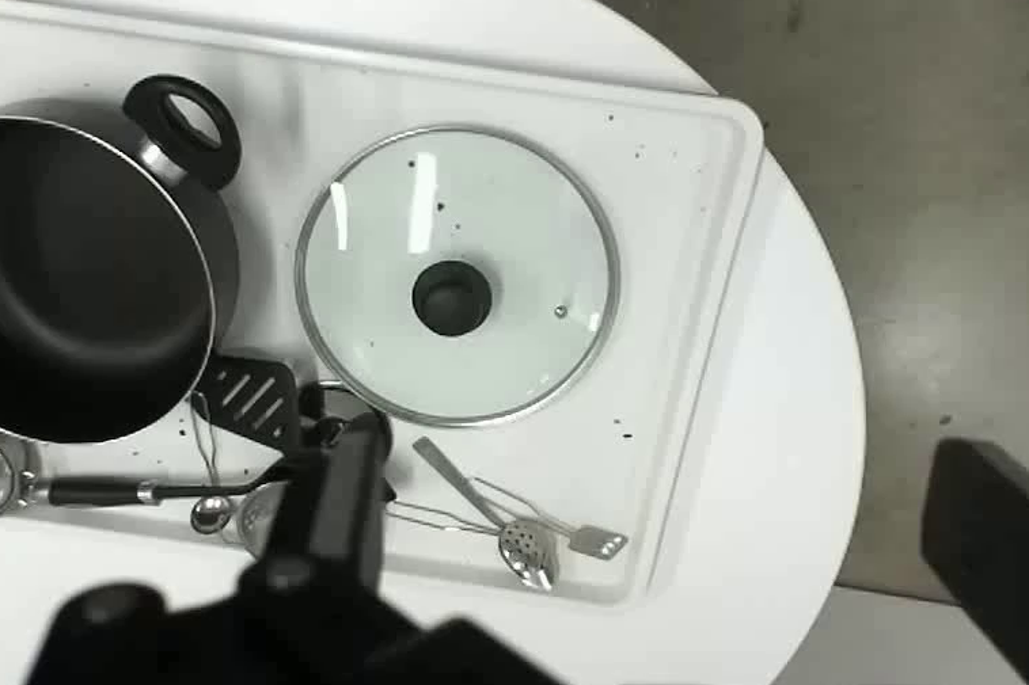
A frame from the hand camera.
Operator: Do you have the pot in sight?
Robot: yes
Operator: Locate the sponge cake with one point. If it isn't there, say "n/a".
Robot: n/a
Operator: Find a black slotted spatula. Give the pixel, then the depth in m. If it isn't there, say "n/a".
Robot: (247, 403), 0.814 metres
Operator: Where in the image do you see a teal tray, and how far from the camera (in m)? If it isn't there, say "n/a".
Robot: n/a
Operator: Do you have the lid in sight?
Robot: yes
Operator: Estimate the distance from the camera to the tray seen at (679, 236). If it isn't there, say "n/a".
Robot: 0.734 metres
